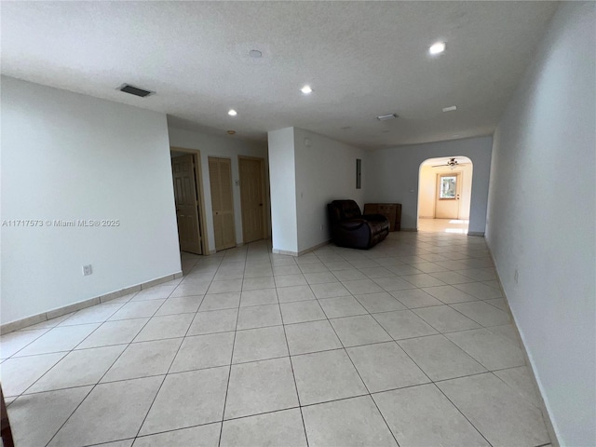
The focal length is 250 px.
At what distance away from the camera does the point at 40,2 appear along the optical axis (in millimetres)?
1444

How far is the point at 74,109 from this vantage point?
2.69 m

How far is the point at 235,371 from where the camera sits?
5.86ft

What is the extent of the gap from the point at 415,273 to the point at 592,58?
3.02 meters

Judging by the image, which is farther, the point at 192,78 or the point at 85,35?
the point at 192,78

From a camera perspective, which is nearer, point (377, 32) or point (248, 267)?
point (377, 32)

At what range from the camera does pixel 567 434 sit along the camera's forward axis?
3.64ft

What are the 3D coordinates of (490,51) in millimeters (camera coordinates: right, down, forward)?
(1602, -1431, 2049)

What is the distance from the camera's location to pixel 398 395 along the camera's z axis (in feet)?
5.04

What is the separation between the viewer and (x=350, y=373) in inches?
67.9

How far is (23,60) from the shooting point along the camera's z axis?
2.05 m

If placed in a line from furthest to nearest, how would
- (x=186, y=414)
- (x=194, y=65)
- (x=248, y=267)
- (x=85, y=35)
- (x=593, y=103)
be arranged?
(x=248, y=267) → (x=194, y=65) → (x=85, y=35) → (x=186, y=414) → (x=593, y=103)

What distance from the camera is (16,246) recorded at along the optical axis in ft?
7.84

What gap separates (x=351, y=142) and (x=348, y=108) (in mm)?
2875

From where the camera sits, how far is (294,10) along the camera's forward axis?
5.06ft

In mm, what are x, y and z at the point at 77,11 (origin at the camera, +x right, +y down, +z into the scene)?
(-1359, -1307, 1518)

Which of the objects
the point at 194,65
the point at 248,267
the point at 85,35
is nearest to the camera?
the point at 85,35

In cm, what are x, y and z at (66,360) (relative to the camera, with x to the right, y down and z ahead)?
(-185, 110, 196)

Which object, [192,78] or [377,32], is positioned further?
[192,78]

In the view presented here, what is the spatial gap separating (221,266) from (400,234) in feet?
16.1

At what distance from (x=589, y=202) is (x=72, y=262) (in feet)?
13.7

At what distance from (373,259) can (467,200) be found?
670cm

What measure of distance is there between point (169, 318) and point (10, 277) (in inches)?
59.6
